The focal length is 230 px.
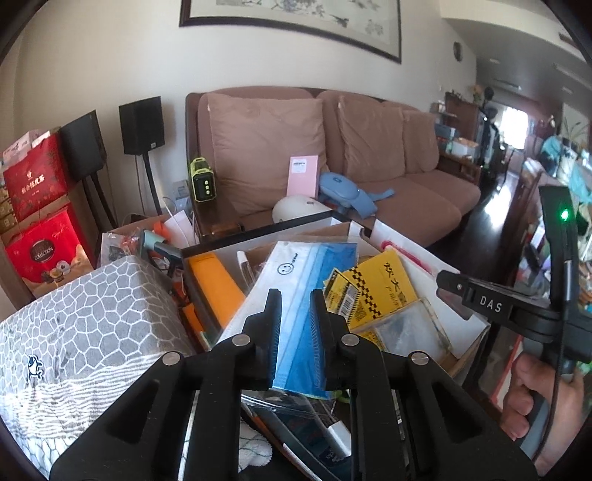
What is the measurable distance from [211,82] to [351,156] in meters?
0.822

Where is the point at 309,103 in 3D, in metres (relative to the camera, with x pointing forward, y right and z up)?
(0.965, 0.074, 0.650)

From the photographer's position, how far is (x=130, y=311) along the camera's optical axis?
0.257m

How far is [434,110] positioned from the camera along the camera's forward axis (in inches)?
73.01

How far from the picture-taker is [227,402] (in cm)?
4.8

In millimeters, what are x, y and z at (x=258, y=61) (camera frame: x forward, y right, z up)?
(927, -189, 925)

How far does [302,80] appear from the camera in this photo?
110.3cm

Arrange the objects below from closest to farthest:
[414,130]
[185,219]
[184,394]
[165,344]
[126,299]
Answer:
[184,394], [165,344], [126,299], [185,219], [414,130]

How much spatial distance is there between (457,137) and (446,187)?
54.42 inches

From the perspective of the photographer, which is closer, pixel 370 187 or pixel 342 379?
pixel 342 379

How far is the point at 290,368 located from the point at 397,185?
1279 mm

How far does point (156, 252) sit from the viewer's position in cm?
61.6

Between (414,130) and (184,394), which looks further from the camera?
(414,130)

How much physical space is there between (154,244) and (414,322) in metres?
0.688

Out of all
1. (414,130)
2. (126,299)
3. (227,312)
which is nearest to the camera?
(227,312)

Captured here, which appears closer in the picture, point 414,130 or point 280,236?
point 280,236

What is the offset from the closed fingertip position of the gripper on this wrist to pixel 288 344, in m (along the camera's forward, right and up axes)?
(0.029, -0.004, -0.045)

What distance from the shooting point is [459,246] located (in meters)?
1.453

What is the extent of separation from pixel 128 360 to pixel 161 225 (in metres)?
0.633

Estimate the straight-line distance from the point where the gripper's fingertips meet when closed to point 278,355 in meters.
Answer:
0.057

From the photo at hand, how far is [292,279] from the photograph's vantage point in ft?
0.729

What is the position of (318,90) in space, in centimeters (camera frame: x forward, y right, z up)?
(110.4, 13.9, 84.3)

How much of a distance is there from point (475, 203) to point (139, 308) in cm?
193.6

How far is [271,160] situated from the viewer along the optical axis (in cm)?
86.7

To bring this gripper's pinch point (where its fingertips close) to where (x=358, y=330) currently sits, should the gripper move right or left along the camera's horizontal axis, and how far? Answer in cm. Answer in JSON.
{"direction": "right", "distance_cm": 5.2}

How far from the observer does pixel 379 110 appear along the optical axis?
1177 mm

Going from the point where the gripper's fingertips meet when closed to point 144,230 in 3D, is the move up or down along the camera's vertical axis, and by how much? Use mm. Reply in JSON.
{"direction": "up", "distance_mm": 61}
